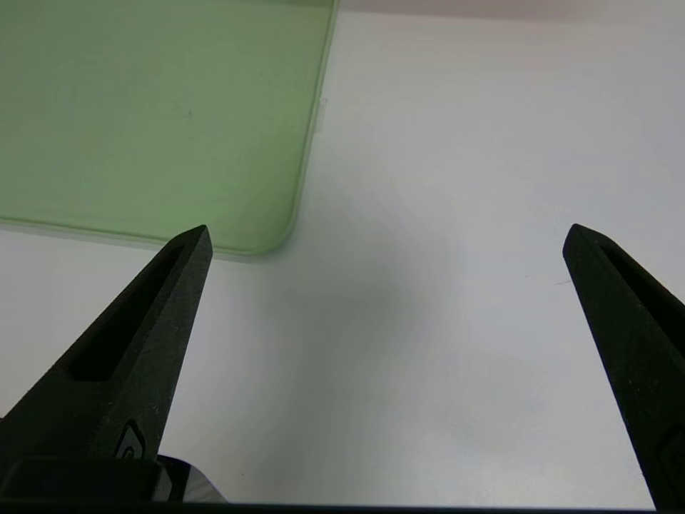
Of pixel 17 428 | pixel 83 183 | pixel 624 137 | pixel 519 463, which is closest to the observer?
pixel 17 428

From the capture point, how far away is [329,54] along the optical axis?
1.239ft

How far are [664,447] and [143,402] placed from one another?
3.50 inches

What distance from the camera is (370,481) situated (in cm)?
29.4

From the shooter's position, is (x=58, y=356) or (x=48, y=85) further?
(x=48, y=85)

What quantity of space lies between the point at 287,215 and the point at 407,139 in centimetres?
10.7

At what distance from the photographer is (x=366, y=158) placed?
352mm

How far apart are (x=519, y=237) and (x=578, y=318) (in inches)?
2.58

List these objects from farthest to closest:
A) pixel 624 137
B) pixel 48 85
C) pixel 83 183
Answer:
pixel 48 85 → pixel 83 183 → pixel 624 137

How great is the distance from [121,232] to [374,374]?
22.3cm

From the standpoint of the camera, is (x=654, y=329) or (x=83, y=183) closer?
(x=654, y=329)

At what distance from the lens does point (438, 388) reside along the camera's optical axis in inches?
11.94

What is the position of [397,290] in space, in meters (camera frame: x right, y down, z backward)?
(0.038, 0.024, -0.323)

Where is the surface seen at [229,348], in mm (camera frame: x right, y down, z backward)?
(-80, 65, -329)

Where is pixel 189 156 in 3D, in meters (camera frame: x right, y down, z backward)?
(-0.122, -0.080, -0.370)

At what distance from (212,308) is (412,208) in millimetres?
162

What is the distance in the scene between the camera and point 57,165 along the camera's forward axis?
0.385 metres

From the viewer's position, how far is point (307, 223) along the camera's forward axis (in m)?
0.345

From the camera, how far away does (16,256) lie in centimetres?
37.1

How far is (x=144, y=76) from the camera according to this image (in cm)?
39.5

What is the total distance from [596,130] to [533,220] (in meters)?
0.084

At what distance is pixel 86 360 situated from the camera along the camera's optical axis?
0.078 metres

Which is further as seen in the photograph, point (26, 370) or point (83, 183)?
point (83, 183)
